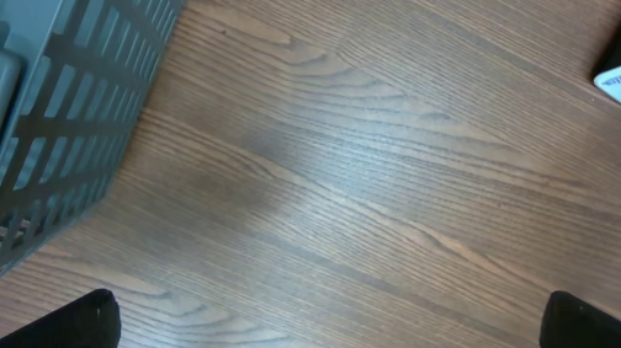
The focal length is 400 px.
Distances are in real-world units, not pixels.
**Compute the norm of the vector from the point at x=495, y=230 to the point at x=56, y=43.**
Looks like 0.432 meters.

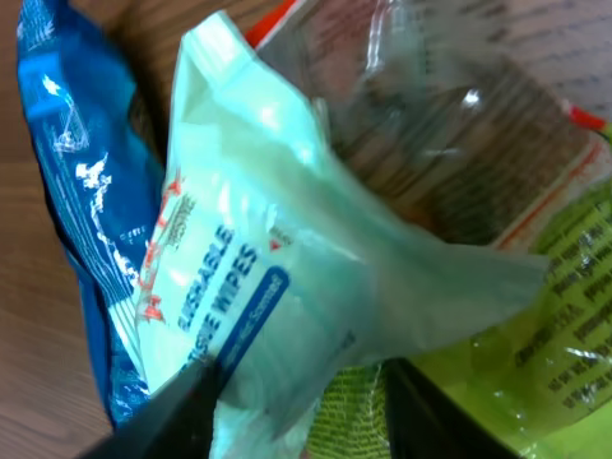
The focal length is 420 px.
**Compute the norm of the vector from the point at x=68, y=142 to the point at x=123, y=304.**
Looks like 0.061 meters.

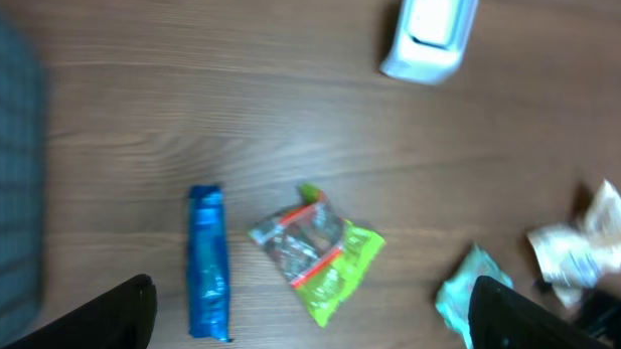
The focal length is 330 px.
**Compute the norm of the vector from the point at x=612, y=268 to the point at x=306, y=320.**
Looks like 0.535 meters.

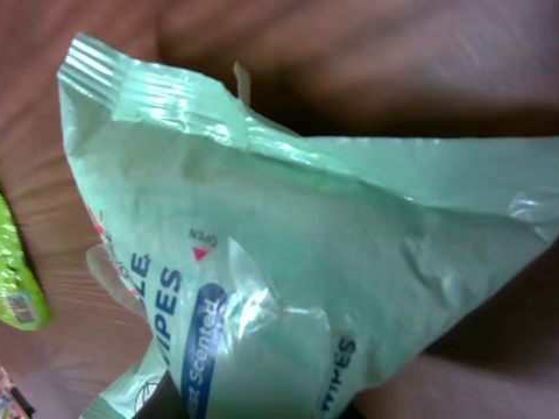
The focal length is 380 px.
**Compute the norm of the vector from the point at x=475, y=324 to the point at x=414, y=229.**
Looks like 0.026 meters.

